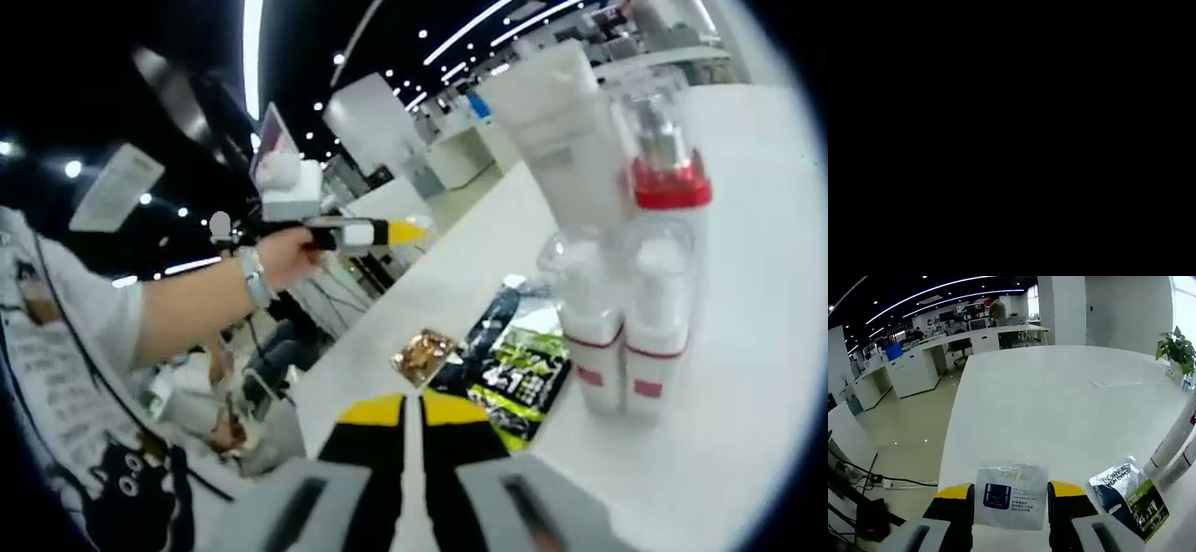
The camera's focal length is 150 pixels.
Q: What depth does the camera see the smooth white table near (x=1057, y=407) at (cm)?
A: 34.3 cm
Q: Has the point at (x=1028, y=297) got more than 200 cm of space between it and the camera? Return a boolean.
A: True
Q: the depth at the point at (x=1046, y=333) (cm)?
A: 235.5 cm
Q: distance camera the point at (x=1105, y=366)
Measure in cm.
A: 57.0 cm
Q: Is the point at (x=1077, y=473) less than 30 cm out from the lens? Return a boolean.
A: True
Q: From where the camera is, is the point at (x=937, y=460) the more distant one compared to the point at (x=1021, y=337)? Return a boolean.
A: False
